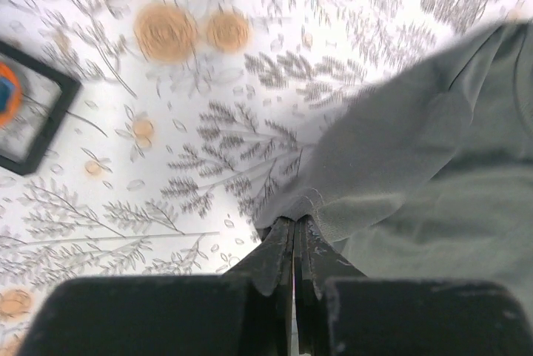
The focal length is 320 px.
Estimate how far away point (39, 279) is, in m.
0.215
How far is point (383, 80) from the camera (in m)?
0.237
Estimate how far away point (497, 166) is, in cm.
25.4
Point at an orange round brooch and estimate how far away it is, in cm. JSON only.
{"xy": [12, 111], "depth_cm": 18.7}
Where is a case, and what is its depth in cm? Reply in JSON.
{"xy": [51, 122], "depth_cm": 20.2}
